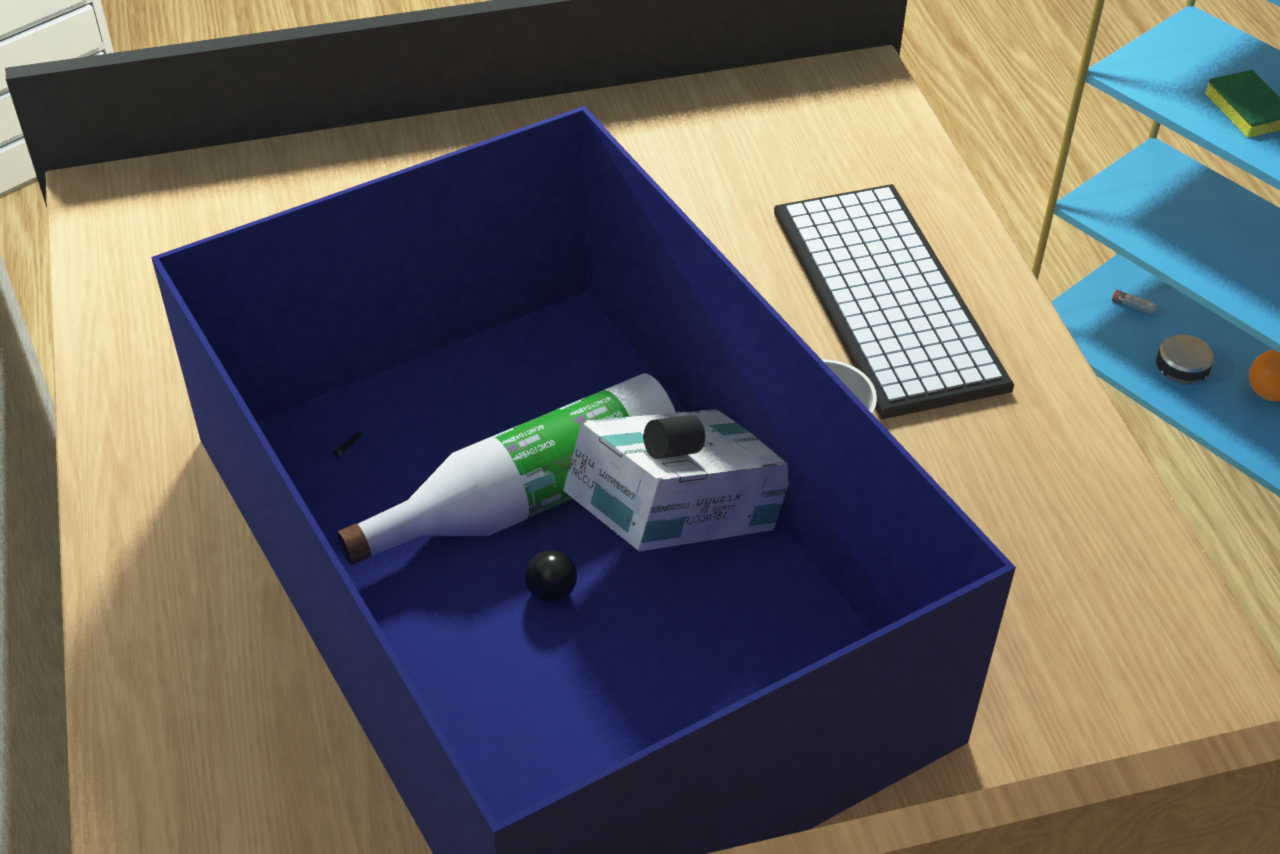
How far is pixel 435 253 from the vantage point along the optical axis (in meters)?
1.53

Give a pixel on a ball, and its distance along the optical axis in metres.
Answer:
[550,576], 1.386 metres

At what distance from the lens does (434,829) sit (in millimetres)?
1215

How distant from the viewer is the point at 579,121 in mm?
1520

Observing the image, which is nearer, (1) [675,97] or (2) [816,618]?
(2) [816,618]

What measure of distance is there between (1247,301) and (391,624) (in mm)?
1579

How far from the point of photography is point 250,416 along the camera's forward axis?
1259 mm

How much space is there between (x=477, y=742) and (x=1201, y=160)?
2264 mm

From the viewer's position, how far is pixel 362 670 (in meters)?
1.23

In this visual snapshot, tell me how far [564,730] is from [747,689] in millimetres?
149

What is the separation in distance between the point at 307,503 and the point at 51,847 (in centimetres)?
41.3

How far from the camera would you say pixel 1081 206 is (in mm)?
2635

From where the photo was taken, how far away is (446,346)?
5.312 ft

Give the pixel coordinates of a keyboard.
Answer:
(891, 301)

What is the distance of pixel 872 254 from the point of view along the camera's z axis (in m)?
1.69

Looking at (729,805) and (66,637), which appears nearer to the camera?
(729,805)

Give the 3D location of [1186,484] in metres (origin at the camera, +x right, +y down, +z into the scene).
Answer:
(0.828, 0.087, 2.596)

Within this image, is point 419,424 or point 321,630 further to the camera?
point 419,424

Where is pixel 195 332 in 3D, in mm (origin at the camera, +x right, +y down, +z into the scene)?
(-343, -73, 1320)
